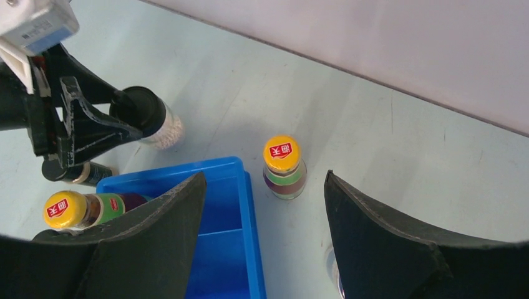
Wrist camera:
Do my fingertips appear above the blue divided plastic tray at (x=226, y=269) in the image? yes
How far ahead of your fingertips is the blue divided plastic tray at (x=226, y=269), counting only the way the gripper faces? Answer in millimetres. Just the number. 27
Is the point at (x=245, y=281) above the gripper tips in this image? no
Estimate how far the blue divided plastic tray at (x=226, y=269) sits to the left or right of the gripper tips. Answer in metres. left by 0.056
